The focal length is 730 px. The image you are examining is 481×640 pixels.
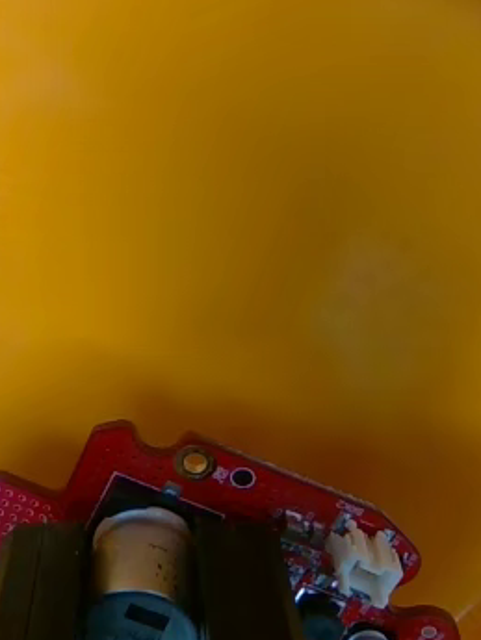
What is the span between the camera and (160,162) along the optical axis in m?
0.100

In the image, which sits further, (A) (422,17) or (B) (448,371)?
(B) (448,371)

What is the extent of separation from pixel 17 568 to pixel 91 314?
0.037 m

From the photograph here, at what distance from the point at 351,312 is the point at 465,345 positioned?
2.0 centimetres

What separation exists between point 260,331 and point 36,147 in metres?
0.045

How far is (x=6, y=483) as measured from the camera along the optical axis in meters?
0.108

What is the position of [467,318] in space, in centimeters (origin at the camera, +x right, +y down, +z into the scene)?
(3.5, -0.1, 12.0)

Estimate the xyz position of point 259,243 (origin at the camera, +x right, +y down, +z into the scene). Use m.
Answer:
(0.003, -0.011, 0.109)

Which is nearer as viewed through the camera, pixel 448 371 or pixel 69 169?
pixel 69 169

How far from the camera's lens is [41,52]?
0.090 meters

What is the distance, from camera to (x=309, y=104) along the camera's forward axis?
0.322 feet

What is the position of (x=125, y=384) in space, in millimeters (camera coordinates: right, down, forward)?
(-19, 10, 121)

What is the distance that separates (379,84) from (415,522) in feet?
0.272

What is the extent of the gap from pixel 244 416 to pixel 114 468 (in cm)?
2.7

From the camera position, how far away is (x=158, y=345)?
117mm

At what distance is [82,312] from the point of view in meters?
0.113

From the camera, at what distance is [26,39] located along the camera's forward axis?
0.089m

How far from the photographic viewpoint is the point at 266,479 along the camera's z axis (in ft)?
0.365

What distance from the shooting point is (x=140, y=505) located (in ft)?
0.364

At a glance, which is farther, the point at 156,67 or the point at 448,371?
the point at 448,371

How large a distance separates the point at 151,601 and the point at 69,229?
0.166 feet
